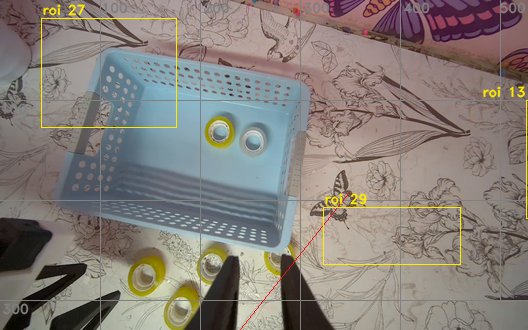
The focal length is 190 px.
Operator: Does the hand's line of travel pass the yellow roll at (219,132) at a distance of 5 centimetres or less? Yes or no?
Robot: No
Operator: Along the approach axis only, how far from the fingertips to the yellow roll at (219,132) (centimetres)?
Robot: Roughly 24.9 centimetres
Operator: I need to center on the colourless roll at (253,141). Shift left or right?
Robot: Left
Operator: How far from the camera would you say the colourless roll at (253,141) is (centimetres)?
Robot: Roughly 32.3 centimetres
